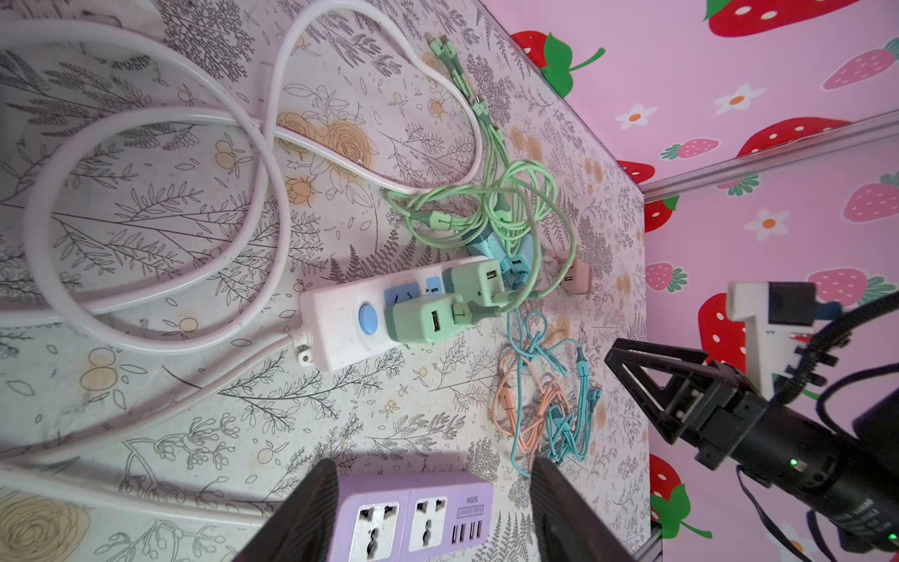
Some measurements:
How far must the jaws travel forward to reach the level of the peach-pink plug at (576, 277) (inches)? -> 13.2 inches
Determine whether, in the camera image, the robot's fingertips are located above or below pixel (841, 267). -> Below
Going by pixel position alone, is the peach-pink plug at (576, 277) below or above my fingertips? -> Above
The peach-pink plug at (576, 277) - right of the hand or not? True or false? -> True
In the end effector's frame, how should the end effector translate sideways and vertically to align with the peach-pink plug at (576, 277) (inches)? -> 7.6 inches to the right, then 3.7 inches down
